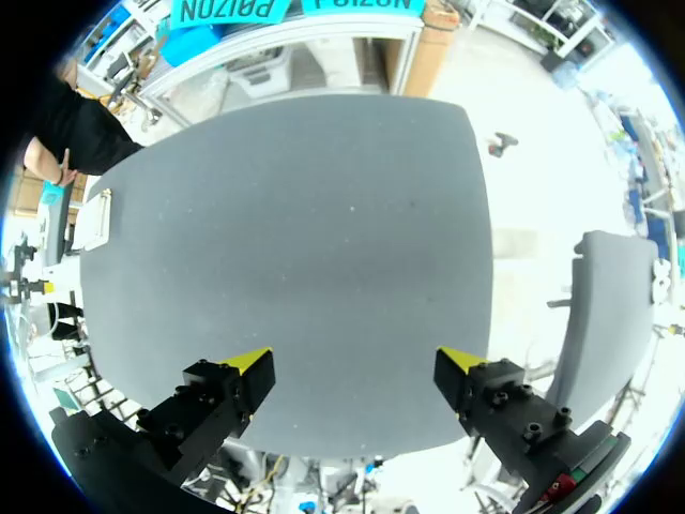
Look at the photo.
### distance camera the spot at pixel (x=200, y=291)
330 mm.

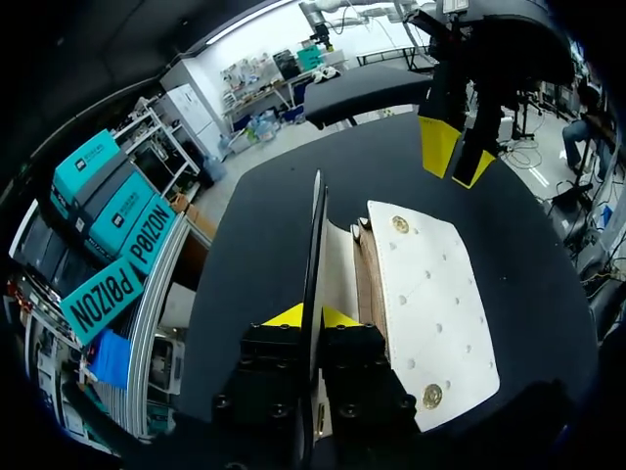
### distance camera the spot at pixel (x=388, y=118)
532 mm.

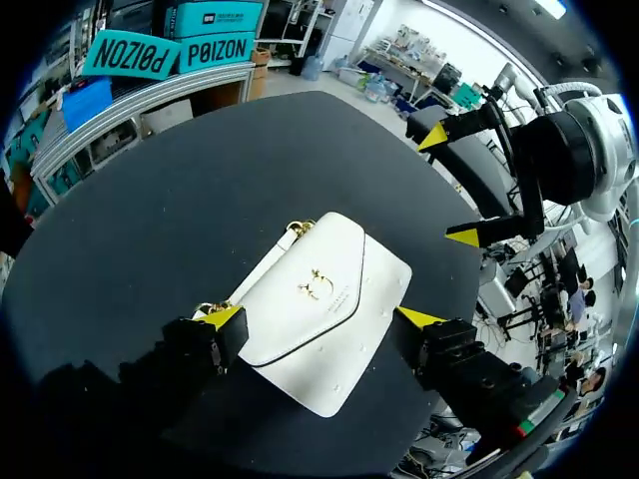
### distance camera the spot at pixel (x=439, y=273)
339 mm.

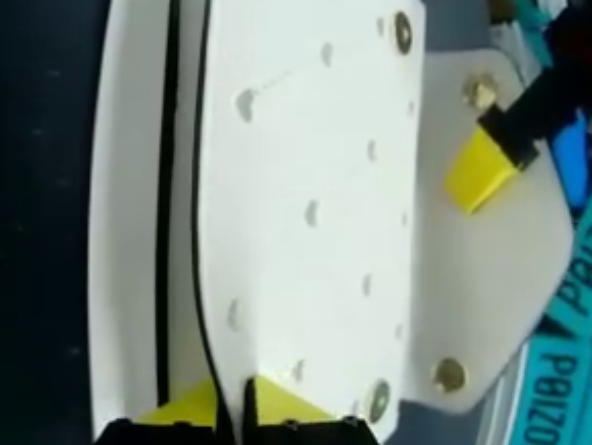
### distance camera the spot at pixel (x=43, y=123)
104 mm.

